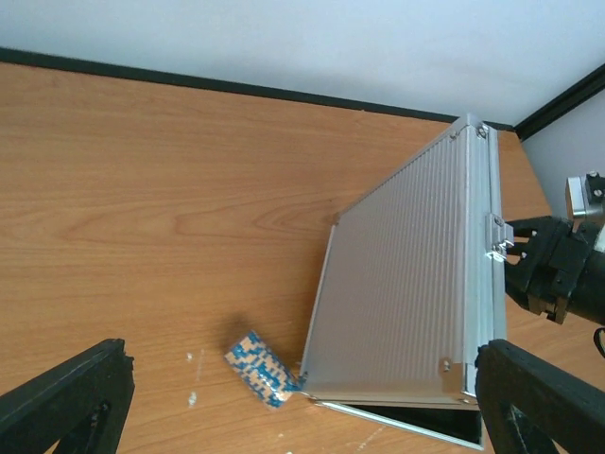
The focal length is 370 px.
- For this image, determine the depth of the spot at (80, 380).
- 7.3 centimetres
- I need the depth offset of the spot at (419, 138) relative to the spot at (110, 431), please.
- 54.7 centimetres
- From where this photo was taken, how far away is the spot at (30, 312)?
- 32.6 centimetres
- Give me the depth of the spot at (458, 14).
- 50.6 centimetres
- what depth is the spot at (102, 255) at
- 36.7 centimetres
